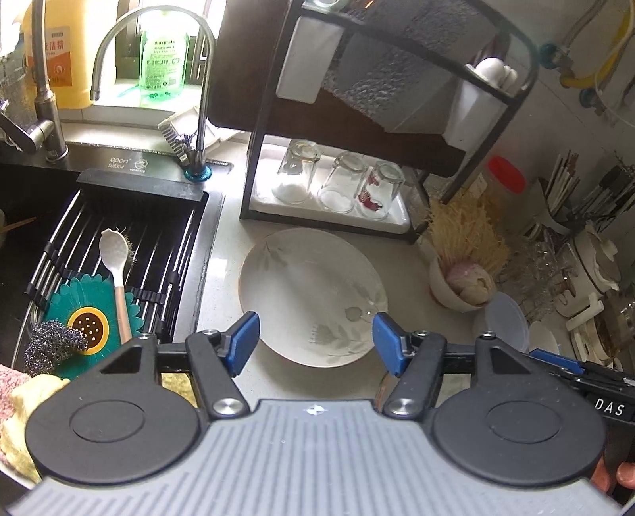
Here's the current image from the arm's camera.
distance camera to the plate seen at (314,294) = 379 mm.
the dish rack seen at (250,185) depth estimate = 361 mm.
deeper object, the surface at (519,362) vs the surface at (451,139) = The surface at (451,139).
